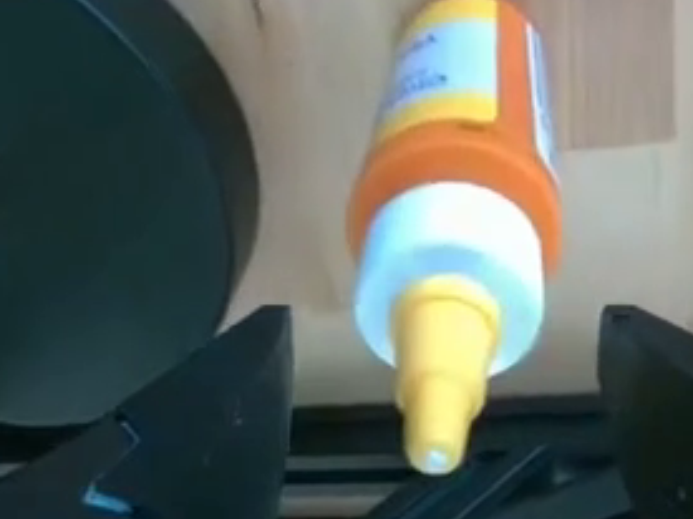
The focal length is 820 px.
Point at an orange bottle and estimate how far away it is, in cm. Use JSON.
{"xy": [454, 212], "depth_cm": 11.6}
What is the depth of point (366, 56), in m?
0.196
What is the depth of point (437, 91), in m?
0.143
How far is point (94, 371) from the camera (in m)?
0.227
